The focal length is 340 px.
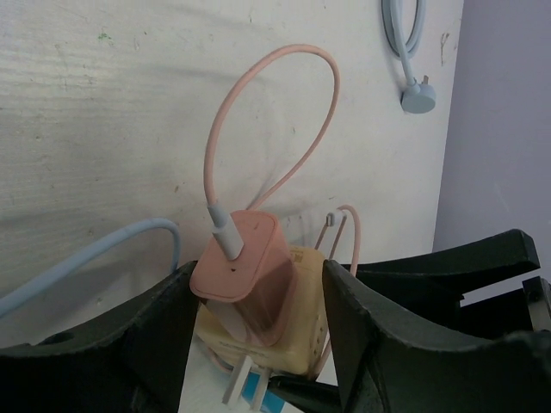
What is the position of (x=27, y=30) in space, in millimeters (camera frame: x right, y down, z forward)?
(-84, -60, 111)

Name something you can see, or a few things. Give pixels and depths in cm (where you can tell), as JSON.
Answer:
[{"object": "pink cable", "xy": [337, 87]}, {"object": "pink plug", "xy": [246, 275], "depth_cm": 12.2}]

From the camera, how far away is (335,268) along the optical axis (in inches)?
5.06

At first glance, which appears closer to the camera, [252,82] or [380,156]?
[252,82]

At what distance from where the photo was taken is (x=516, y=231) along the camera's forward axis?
172mm

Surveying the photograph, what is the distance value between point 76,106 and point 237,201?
98mm

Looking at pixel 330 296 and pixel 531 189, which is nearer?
pixel 330 296

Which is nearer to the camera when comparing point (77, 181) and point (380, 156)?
point (77, 181)

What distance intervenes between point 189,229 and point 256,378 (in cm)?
8.9

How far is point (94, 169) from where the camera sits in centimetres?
13.5

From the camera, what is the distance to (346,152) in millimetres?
301

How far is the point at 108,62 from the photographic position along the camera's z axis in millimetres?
132

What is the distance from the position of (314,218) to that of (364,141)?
0.342 ft

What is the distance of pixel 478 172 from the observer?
624mm

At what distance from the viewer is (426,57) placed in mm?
433

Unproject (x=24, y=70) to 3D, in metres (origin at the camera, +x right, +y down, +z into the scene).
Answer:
(-0.086, -0.047, 0.112)

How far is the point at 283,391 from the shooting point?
0.160 meters

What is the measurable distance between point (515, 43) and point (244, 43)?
0.577m
